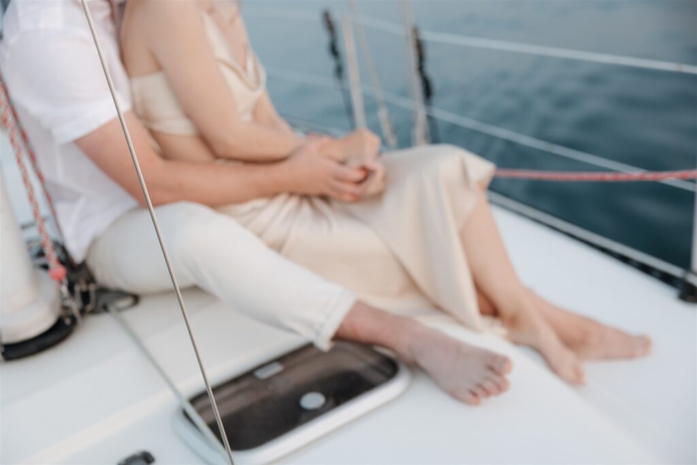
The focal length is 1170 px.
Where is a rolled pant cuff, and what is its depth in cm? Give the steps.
Pixel: (334, 319)
Opposite edges: (318, 348), (349, 291)
Span in the image = √((349 − 318)² + (348 − 291)²) = 65 px
True span ≈ 14.0 cm
Depth = focal length × true span / span in the image = 1170 × 14.0 / 65 = 252.0 cm
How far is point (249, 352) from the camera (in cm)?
261.7
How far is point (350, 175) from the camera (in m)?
2.692
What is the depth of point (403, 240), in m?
2.708
